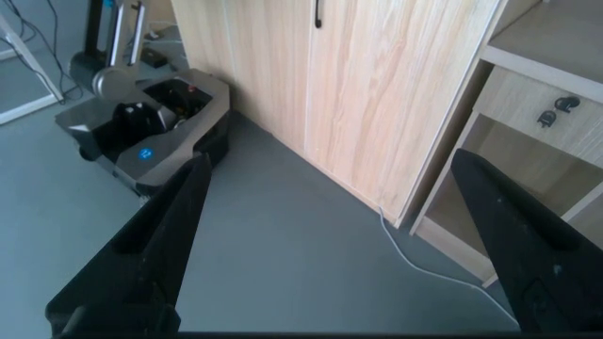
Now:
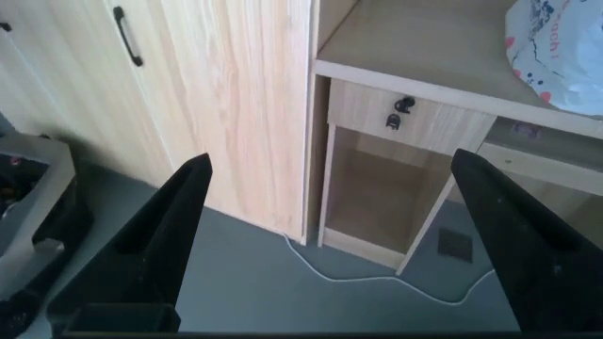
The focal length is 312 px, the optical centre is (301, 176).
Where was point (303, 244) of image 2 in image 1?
[396, 227]
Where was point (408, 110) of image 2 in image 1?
[569, 110]
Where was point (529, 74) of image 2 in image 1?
out of view
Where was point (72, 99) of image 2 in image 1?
[246, 48]
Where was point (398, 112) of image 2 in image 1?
[556, 110]
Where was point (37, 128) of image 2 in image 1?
[207, 69]
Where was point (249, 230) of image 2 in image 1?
[348, 199]
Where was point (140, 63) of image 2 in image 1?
[319, 25]
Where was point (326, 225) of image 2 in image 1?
[426, 214]
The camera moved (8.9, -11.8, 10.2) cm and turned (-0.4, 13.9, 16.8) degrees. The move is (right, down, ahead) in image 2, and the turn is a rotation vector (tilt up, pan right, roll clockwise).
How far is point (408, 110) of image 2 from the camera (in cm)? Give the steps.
Same point in image 1: (569, 110)
Lens distortion: small
Corrected for the turn = (569, 110) rotated by (0.4, -13.9, -16.8) degrees = (435, 63)
Parallax in y = 63 − 110 = -47 px
Pixels from centre = 63 − 176 = -113 px
Depth = (focal length × move down − pixels from centre × move ahead) / parallax = (312 × (-11.8) − (-113) × 10.2) / (-47) = (-3681.6 − (-1152.6)) / (-47) = -2529 / (-47) = 53.8 cm
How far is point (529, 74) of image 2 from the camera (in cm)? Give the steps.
Same point in image 1: out of view, so can't triangulate
Estimated depth ≈ 47.6 cm
